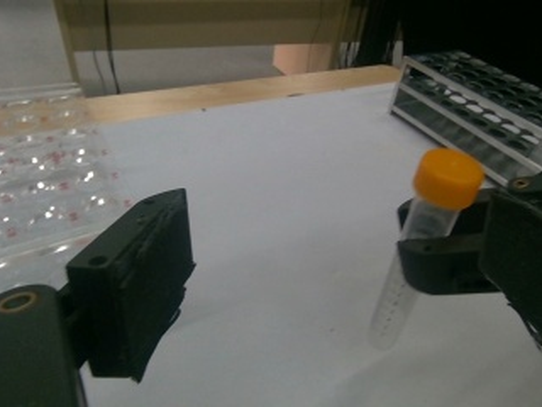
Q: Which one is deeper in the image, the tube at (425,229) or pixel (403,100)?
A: Pixel (403,100)
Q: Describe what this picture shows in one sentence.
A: Black gripper fingers hover over a white-covered table, with a clear capped tube held on the right, a metal-framed rack behind it and a clear plastic tray on the left.
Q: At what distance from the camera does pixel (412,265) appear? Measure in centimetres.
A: Around 12.9 cm
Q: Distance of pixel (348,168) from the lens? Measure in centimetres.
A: Around 35.6 cm
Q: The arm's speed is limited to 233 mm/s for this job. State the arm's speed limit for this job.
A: 233 mm/s
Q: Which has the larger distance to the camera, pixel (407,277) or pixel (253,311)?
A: Pixel (253,311)
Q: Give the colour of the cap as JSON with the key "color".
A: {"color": "orange"}
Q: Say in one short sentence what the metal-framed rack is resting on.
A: The rack is on the table.
